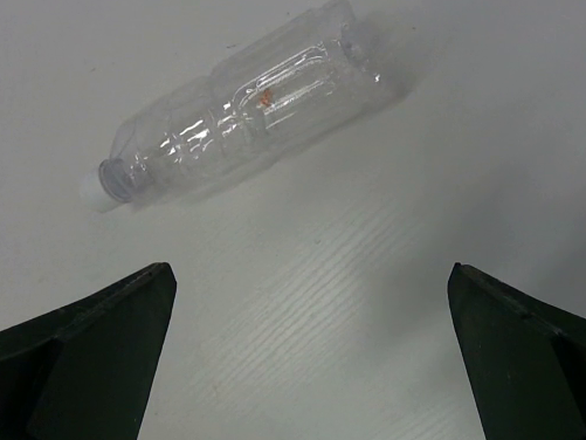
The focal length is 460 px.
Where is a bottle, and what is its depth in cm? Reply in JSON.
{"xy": [308, 77], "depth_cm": 30.9}
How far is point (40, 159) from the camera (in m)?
0.371
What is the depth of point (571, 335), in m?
0.085
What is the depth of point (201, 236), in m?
0.322
